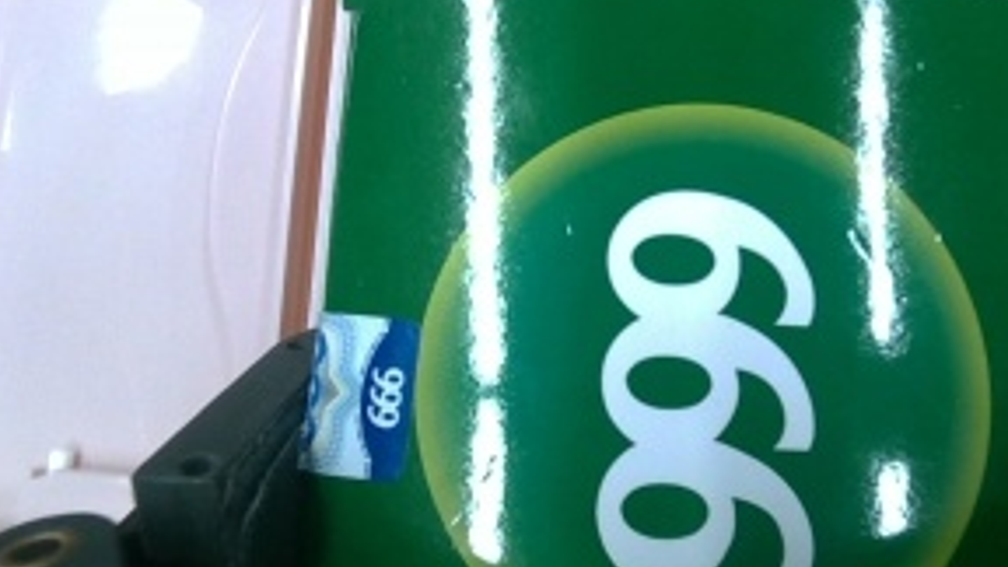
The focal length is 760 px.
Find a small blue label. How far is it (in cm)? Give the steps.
Location: (358, 425)
Edges: (350, 478), (372, 315)
Size in pixels = sqrt((372 - 350)^2 + (478 - 315)^2) = 164 px
Physical size: about 1.6 cm
Distance from the camera = focal length * physical size / size in pixels = 760 * 1.6 / 164 = 7.4 cm
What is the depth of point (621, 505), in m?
0.074
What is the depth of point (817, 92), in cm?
7.8
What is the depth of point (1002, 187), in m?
0.077
